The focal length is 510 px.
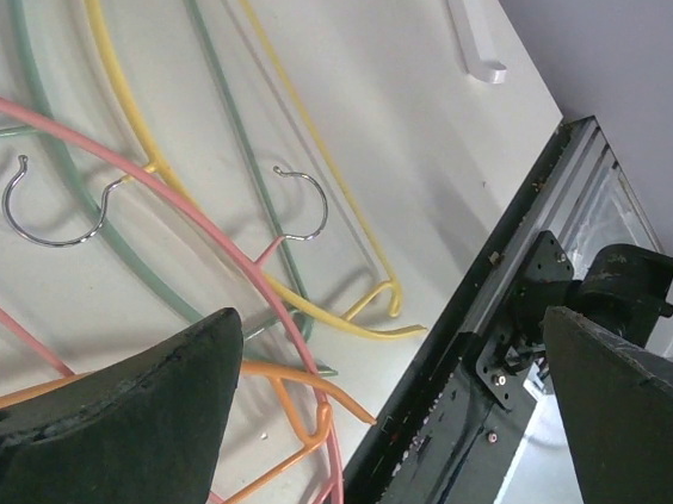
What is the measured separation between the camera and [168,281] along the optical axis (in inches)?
13.24

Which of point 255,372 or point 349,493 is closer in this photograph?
point 255,372

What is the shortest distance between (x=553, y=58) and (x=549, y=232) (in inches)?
9.79

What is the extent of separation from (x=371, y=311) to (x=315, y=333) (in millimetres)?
54

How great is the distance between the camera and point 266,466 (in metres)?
0.356

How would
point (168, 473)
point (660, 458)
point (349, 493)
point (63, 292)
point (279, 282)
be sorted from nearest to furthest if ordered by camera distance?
point (660, 458) → point (168, 473) → point (63, 292) → point (279, 282) → point (349, 493)

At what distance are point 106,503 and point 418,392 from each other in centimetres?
39.6

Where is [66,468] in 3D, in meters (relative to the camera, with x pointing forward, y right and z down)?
(0.075, -0.037, 0.030)

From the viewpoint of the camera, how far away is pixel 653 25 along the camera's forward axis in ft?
1.770

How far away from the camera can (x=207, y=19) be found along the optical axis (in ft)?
1.220

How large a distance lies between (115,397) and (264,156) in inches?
12.17

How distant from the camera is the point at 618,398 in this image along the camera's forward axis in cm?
9.4

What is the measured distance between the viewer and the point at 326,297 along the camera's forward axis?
0.398 m

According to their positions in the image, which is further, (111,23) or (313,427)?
(313,427)

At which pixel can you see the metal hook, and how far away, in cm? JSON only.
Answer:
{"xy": [303, 175], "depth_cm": 37.9}

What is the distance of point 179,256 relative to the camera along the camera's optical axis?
0.342 metres

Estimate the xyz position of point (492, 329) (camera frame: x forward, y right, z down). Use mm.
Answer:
(482, 151, 75)

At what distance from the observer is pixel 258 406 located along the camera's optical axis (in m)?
0.358
